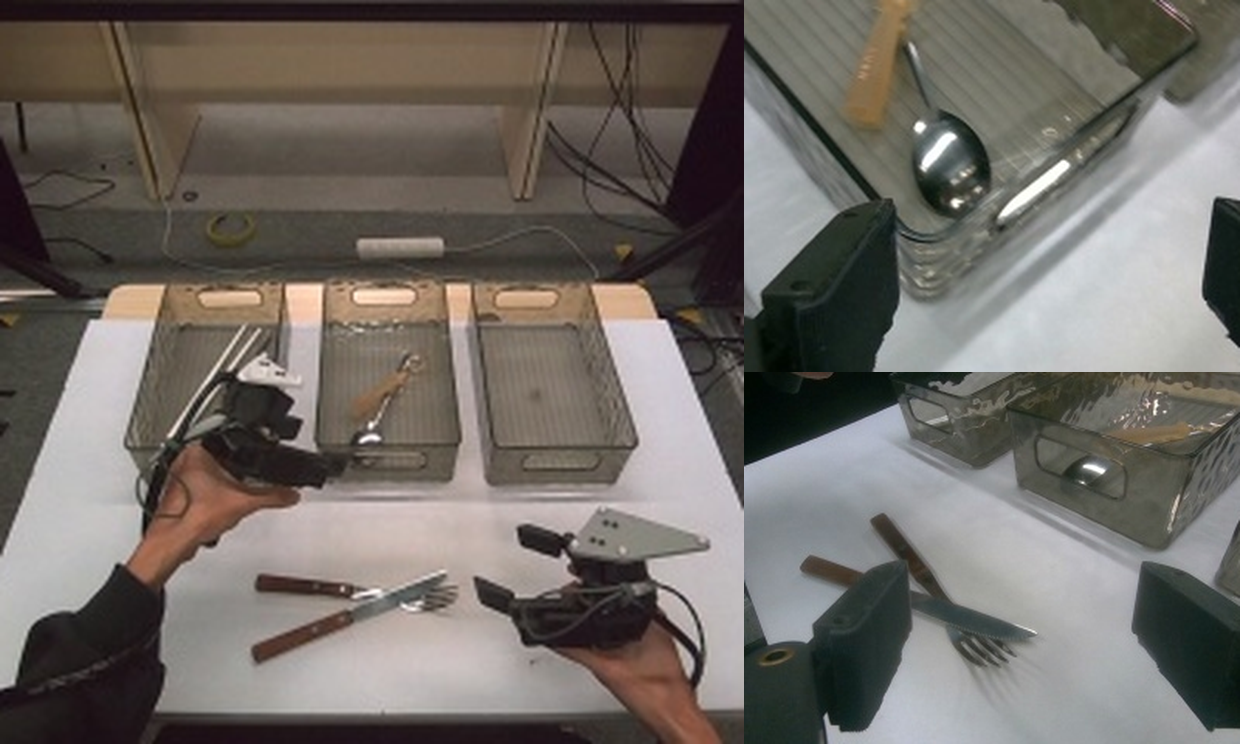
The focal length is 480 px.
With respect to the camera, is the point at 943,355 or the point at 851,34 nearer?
the point at 943,355

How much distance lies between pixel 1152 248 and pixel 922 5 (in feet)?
0.64

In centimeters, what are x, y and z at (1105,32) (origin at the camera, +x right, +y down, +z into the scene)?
(5.7, -7.7, 24.1)

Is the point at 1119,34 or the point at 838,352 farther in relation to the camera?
the point at 1119,34

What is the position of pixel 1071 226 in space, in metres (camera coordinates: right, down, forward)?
(0.040, 0.020, 0.238)

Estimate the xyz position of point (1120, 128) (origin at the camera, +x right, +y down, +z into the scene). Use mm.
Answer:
(61, -27, 224)

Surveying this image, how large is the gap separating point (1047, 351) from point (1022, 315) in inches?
0.73

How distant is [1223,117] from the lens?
0.930 feet

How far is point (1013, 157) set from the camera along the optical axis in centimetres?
25.2

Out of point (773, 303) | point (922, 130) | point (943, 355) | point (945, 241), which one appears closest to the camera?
point (773, 303)

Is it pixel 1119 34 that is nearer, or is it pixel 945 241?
pixel 945 241

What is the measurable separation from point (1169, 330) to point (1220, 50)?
145mm

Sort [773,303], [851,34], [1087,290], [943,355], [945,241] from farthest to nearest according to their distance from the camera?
[851,34] > [1087,290] > [943,355] > [945,241] > [773,303]

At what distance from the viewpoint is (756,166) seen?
0.23 meters

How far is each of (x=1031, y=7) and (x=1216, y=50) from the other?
4.04 inches

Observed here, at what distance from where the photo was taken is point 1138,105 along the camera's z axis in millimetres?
209

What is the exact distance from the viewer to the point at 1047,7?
0.27 meters

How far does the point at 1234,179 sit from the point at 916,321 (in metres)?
0.19

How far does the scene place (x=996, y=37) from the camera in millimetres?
290

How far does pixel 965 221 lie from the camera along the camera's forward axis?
0.15 metres

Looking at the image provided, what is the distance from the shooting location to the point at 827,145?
0.16 meters

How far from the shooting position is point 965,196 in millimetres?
233

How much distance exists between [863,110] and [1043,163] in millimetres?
110
